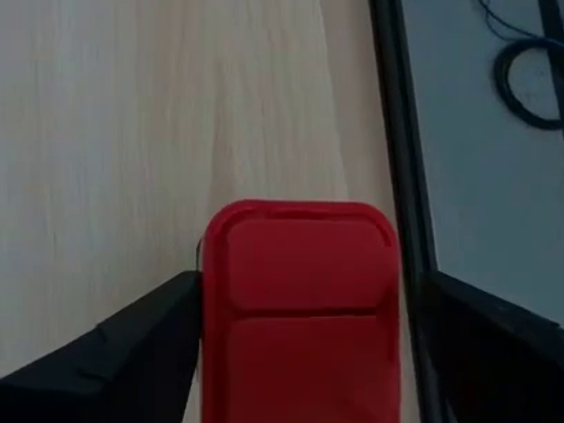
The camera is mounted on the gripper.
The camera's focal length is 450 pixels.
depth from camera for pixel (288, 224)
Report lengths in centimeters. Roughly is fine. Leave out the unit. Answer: 11
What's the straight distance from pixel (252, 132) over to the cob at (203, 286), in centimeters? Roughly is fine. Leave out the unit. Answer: not in frame
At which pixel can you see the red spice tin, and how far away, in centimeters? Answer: (299, 324), 10 centimetres
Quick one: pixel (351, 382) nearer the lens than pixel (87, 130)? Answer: yes
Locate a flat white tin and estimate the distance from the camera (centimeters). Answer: no flat white tin in this image
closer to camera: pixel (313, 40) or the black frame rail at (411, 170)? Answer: pixel (313, 40)
